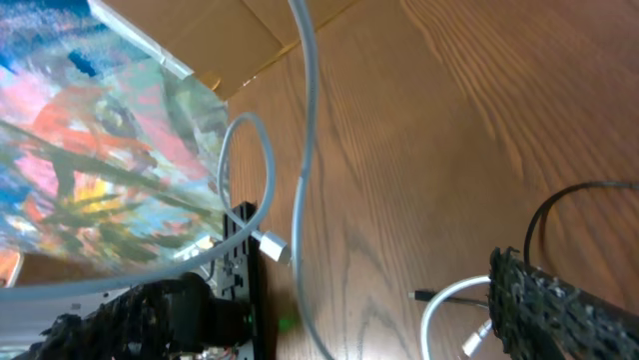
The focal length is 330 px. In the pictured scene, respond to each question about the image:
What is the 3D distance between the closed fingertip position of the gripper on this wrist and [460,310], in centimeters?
30.4

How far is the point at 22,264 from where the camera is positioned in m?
1.21

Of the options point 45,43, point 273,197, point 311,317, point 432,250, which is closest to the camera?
point 432,250

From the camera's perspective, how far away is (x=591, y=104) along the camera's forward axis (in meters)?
0.35

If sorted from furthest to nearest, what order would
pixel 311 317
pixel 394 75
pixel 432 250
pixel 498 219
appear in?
pixel 394 75
pixel 311 317
pixel 432 250
pixel 498 219

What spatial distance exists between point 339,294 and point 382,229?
0.335ft

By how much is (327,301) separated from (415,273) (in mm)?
125

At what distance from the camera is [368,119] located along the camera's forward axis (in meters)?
0.52

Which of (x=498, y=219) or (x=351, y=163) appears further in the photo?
(x=351, y=163)

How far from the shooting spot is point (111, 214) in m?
1.15

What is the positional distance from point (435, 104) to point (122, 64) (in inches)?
27.15

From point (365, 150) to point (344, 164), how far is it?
0.04 meters

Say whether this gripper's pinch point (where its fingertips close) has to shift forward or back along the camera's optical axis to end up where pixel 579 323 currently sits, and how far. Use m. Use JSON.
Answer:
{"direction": "back", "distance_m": 0.033}

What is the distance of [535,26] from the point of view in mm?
423

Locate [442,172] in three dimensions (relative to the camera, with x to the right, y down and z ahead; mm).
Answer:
(161, -8, 413)

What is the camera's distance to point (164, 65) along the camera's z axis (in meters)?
0.75

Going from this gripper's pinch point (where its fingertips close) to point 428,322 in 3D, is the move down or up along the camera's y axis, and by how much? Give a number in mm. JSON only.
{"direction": "down", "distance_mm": 121}

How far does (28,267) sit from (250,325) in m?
1.26

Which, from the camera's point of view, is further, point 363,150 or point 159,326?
point 363,150

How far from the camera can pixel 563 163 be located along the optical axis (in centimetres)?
34.0

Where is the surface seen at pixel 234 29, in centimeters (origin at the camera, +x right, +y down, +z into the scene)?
(-18.0, -32.5, 70.4)

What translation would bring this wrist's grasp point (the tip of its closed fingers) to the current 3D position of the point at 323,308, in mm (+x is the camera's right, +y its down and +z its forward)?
(10, 137, 335)

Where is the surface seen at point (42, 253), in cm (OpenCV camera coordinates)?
(-107.4, 29.4, 125.7)

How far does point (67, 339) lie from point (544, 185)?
40.3 cm

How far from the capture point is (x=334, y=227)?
1.554 ft

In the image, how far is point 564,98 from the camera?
1.199 feet
